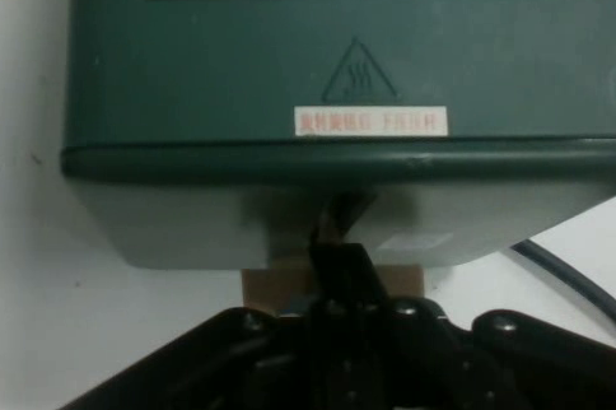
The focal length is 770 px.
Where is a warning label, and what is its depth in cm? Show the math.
Position in the image: (372, 120)
Edges: (294, 121), (447, 121)
Apparent size = 447 - 294 = 153 px
Real size: about 3.1 cm
Depth = focal length * real size / apparent size = 770 * 3.1 / 153 = 15.6 cm
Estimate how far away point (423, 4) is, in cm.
16.2
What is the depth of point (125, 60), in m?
0.161
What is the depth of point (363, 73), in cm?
15.9
